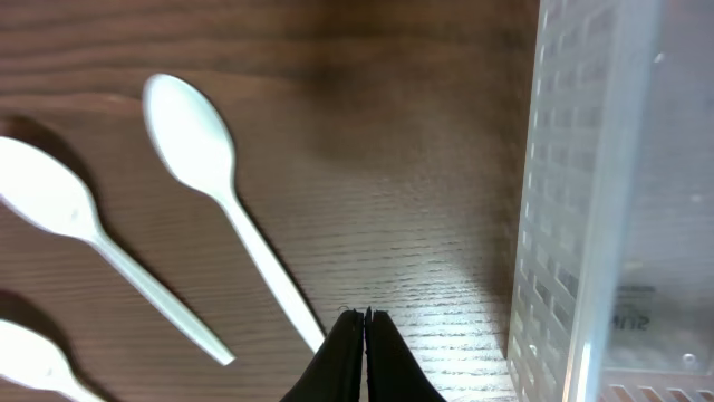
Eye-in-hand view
[request] I'd like the distance from the camera to the spot at pixel (485, 74). Report lengths in centimetres.
[reply] 16.6
[request] I'd like the distance from the camera to the spot at pixel (423, 235). Report lengths in centimetres.
[reply] 18.4
[request] I'd like the distance from the camera to the spot at pixel (364, 102). Report lengths in centimetres.
[reply] 17.3
[request] I'd like the distance from the camera to the spot at pixel (269, 34). Report lengths in centimetres.
[reply] 17.0
[request] I'd like the distance from the camera to the spot at pixel (143, 176). Report lengths in centimetres.
[reply] 18.9
[request] I'd like the distance from the camera to the spot at pixel (185, 166). Report lengths in centimetres.
[reply] 18.2
